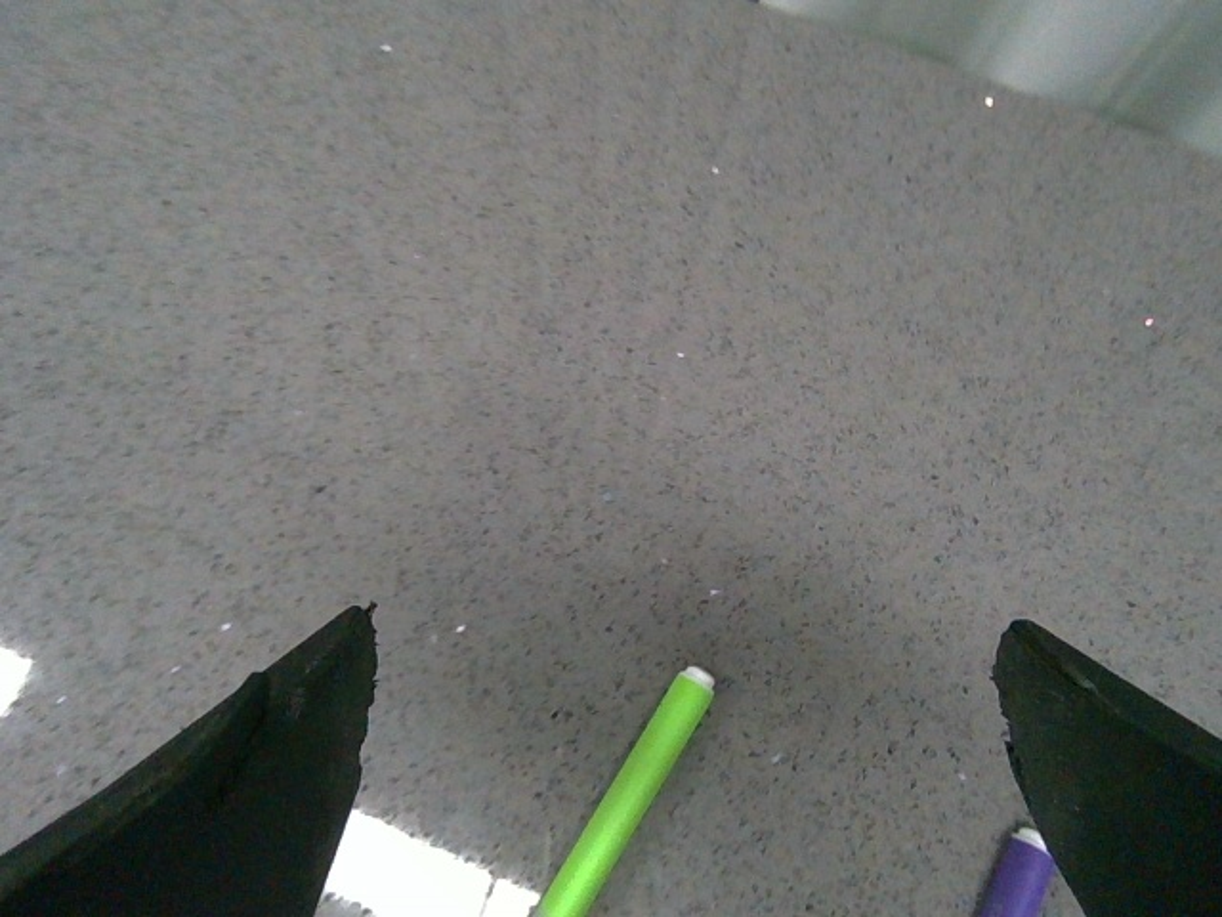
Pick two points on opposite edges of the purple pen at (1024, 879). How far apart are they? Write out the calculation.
Physical size ≈ 1.9 cm
Endpoints: (995, 868), (1045, 887)
Size in pixels = √((1045 − 995)² + (887 − 868)²) = 53 px
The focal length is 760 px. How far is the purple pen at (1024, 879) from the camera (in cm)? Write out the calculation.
Depth = focal length × physical size ÷ size in pixels = 760 × 1.9 ÷ 53 = 27.2 cm
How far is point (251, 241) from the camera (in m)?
0.367
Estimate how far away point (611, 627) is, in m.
0.307
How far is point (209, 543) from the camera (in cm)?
30.6
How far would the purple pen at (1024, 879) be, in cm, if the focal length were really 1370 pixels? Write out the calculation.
Depth = focal length × physical size ÷ size in pixels = 1370 × 1.9 ÷ 53 = 49.1 cm
